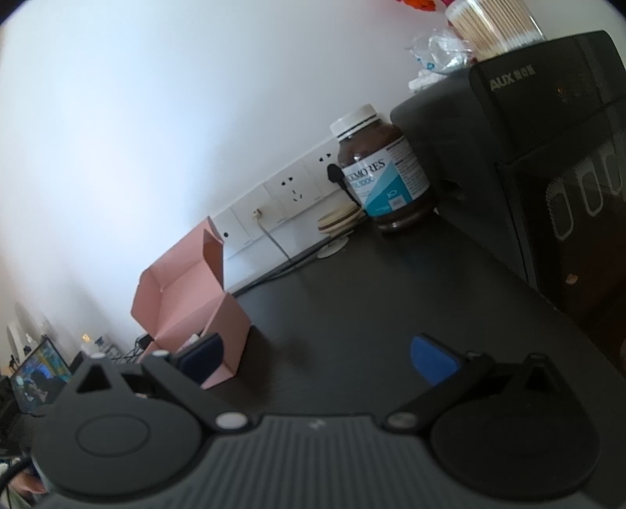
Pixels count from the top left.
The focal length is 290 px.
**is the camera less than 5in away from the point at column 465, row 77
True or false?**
False.

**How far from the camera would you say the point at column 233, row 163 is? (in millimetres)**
534mm.

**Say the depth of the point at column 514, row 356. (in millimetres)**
130mm.

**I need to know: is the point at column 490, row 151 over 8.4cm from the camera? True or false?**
True.

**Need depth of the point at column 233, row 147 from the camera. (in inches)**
20.5in.

